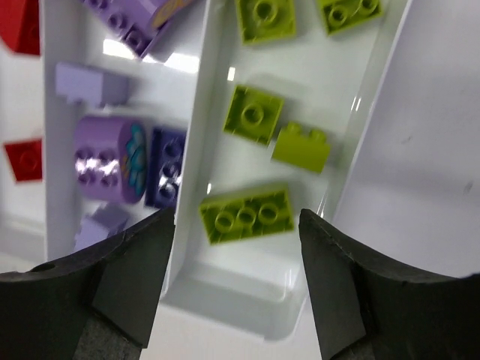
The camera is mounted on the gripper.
If the photo is revealed on screen with a downward wipe, which of the three-stud lime brick seen at (246,214) or the blurred small lime brick seen at (300,148) shows up first? Format: JSON
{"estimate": "the blurred small lime brick"}

If a printer prints this photo starting from its bottom edge, which of the three-stud lime brick seen at (246,214) or the blurred small lime brick seen at (300,148) gets printed first? Format: JSON
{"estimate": "the three-stud lime brick"}

